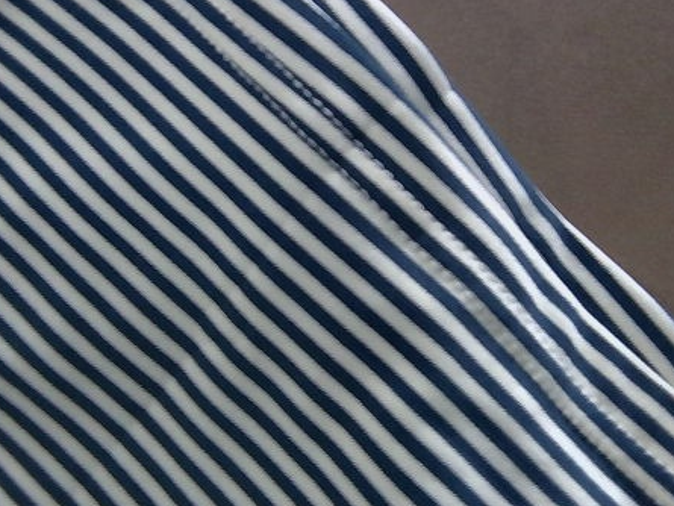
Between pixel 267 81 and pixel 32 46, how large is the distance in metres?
0.057

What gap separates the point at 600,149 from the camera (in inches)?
6.07

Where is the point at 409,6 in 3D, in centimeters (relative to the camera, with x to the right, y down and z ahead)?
(1.7, -5.7, 16.2)

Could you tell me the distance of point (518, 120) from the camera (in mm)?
157

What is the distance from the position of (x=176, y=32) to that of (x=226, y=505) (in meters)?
0.104

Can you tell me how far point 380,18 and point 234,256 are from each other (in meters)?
0.062

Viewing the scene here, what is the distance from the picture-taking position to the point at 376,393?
145 millimetres

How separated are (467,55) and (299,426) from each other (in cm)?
9.1

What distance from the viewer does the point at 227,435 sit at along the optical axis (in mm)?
149

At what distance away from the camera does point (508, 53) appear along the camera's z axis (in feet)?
0.521

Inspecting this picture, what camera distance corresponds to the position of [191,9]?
0.157 m

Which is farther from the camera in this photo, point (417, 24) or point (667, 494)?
point (417, 24)

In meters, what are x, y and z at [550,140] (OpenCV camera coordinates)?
(0.047, -0.025, 0.155)

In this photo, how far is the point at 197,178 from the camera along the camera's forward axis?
153 millimetres

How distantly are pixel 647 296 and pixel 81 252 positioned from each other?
0.123m

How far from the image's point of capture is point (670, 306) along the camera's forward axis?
148mm

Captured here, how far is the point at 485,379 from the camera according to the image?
0.469 ft

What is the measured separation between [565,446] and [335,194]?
0.231ft

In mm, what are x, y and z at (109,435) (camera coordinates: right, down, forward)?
(-49, 40, 152)
